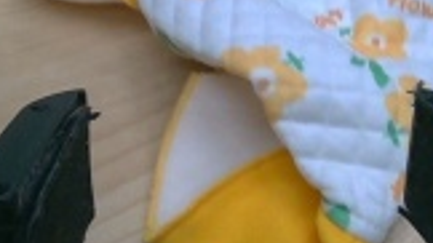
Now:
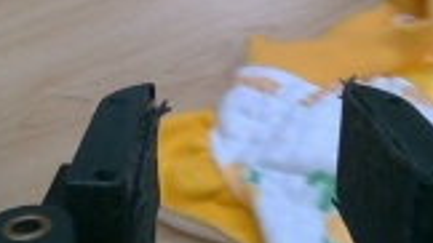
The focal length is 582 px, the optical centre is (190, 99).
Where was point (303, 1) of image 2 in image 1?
out of view
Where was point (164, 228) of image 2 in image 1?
out of view
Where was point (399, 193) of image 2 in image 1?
on the gripper
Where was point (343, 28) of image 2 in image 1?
out of view
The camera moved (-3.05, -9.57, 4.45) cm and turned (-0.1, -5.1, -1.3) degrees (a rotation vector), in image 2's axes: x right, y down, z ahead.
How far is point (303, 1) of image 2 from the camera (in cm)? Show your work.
Same point in image 1: out of view, so can't triangulate
Depth ≈ 30.2 cm
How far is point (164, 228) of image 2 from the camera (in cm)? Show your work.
Same point in image 1: out of view, so can't triangulate
Depth ≈ 22.0 cm
